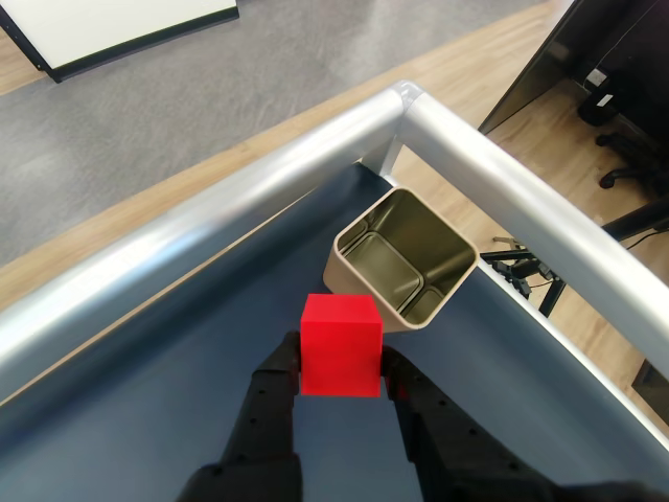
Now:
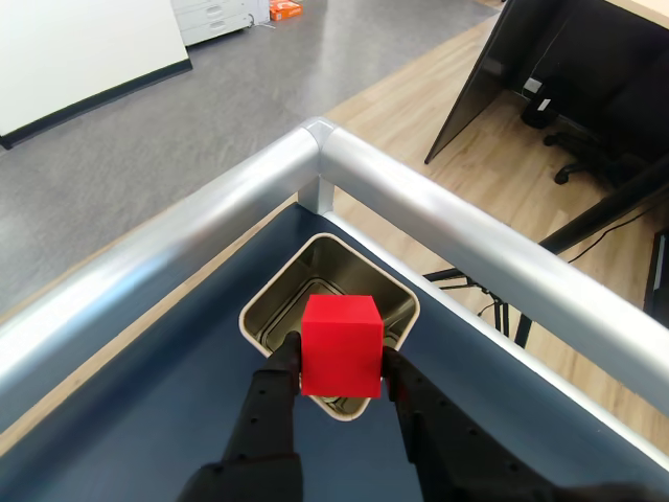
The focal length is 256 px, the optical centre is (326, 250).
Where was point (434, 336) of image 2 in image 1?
[473, 298]
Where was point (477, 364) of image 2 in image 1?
[508, 328]
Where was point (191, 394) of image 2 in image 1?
[260, 312]
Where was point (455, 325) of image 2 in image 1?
[494, 292]
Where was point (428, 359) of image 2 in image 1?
[465, 317]
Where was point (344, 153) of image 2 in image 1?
[425, 115]
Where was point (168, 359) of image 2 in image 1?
[243, 280]
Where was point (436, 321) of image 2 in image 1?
[478, 285]
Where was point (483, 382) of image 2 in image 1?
[511, 344]
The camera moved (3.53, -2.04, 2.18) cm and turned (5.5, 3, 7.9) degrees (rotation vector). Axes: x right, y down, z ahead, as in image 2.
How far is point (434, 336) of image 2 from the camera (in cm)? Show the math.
In image 1: (473, 298)
Lens distortion: small
With the camera's turn undone = (473, 298) rotated by (-5.5, -3, -7.9) degrees = (465, 302)
Disparity in y = 302 − 336 = -34 px
Pixels from centre = 302 − 250 = 52 px
Depth = (focal length × move down − pixels from centre × move ahead) / disparity = (256 × (-2.04) − 52 × 2.18) / (-34) = (-522.24 − 113.36) / (-34) = -635.6 / (-34) = 18.7 cm
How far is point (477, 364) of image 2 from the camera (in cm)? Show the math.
In image 1: (508, 328)
Lens distortion: small
With the camera's turn undone = (508, 328) rotated by (-5.5, -3, -7.9) degrees = (504, 327)
Disparity in y = 327 − 364 = -37 px
Pixels from centre = 327 − 250 = 77 px
Depth = (focal length × move down − pixels from centre × move ahead) / disparity = (256 × (-2.04) − 77 × 2.18) / (-37) = (-522.24 − 167.86) / (-37) = -690.1 / (-37) = 18.7 cm
